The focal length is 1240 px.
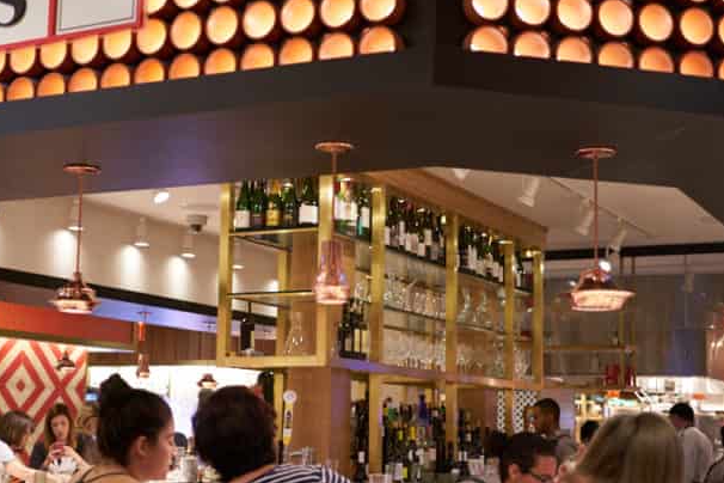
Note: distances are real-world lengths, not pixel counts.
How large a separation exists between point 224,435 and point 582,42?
206 cm

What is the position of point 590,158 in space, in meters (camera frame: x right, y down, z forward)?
(0.89, -0.32, 4.86)

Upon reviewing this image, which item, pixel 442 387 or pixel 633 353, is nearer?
pixel 442 387

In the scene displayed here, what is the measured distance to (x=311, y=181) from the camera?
7.58 metres

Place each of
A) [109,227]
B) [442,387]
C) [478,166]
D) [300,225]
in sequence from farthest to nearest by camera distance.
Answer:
1. [109,227]
2. [442,387]
3. [300,225]
4. [478,166]

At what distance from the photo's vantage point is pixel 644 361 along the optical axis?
45.8ft

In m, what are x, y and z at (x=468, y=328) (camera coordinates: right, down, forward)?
(0.82, 0.67, 9.51)

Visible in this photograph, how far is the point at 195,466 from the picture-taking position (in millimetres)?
7581

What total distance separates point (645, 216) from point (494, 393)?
2.17 meters

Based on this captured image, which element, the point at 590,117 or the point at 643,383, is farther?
the point at 643,383

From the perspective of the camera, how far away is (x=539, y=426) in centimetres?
918

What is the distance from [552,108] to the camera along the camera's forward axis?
13.6 feet

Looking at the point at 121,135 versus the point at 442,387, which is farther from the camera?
the point at 442,387

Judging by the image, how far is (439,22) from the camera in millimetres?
3990

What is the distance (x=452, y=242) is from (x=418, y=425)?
1382 mm

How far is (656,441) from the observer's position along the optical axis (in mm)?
2620

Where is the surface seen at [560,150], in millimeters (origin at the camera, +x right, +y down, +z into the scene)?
(759, -348, 4757)

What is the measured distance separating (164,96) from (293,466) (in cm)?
184

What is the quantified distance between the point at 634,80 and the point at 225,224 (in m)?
3.95

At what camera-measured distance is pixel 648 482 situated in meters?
2.59

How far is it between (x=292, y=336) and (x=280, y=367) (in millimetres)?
221

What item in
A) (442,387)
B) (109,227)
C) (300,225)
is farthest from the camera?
(109,227)

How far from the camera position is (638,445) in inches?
103
